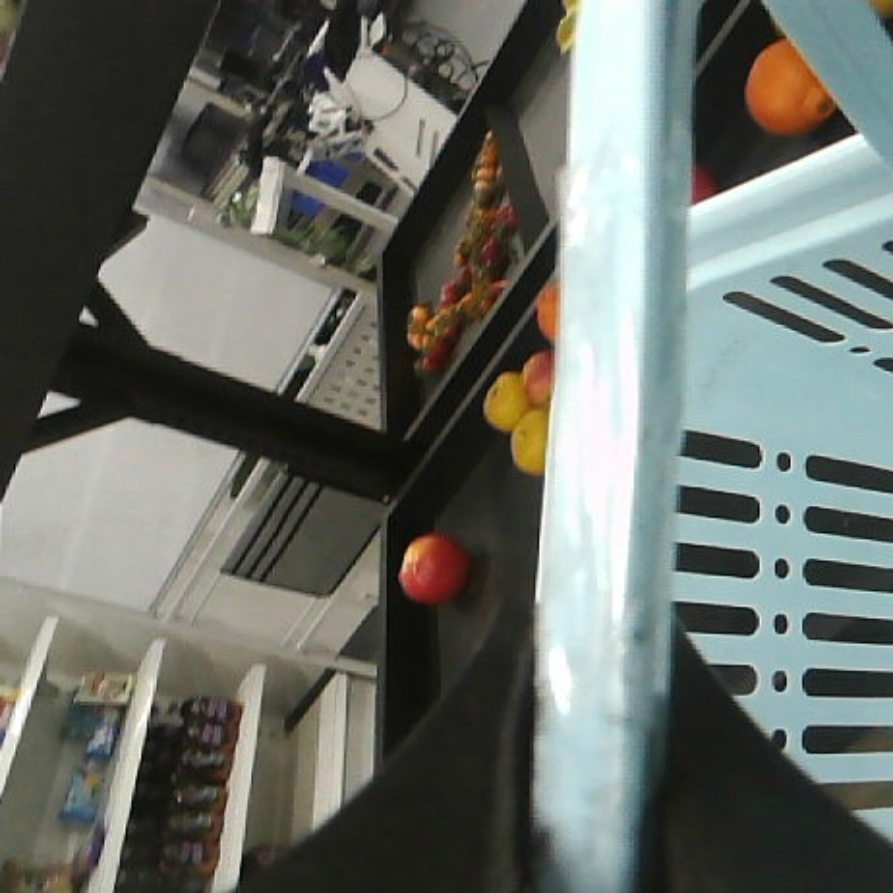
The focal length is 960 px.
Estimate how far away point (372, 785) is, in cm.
7.8
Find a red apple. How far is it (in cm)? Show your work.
Location: (433, 575)
Endpoints: (423, 603), (446, 535)
Span in pixels = sqrt((446 - 423)^2 + (603 - 535)^2) = 72 px
Real span: about 9.2 cm
Depth = focal length * real span / span in pixels = 960 * 9.2 / 72 = 122.7 cm
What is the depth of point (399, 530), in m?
1.429
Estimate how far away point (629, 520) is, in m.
0.086
